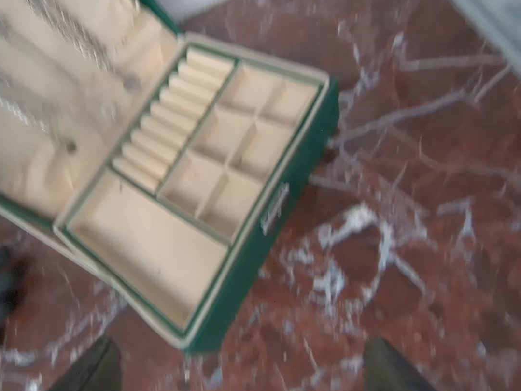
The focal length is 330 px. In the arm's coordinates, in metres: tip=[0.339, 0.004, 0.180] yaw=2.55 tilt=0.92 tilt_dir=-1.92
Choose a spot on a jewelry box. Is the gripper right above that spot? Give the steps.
Jewelry box: pixel (147, 242)
Where the gripper would land: (313, 332)
Gap right in the picture ≈ -0.134 m
Gap up in the picture ≈ 0.065 m
Picture right, in the arm's axes = (cos(yaw), sin(yaw)) = (cos(2.55), sin(2.55)) = (-0.830, 0.558)
Picture up, in the arm's axes = (-sin(yaw), cos(yaw)) = (-0.558, -0.830)
Move = gap right · picture right + gap up · picture up = -0.134 · (-0.830, 0.558) + 0.065 · (-0.558, -0.830) = (0.075, -0.129) m
Target = tip + move = (0.339, 0.004) + (0.075, -0.129) = (0.414, -0.125) m
Distance to move = √(0.075² + (-0.129)²) = 0.149 m
Lined up (within 0.02 m)? 0.149 ≥ 0.02, so no
